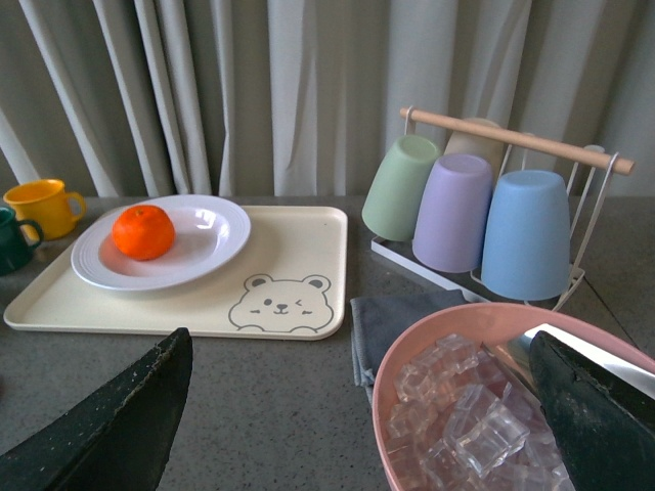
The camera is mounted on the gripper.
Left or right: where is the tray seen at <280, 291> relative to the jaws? Left.
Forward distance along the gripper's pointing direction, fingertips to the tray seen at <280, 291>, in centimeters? Around 31.6cm.
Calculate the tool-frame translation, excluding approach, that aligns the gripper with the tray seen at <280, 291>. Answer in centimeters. 6.4cm left and 21.3cm down.
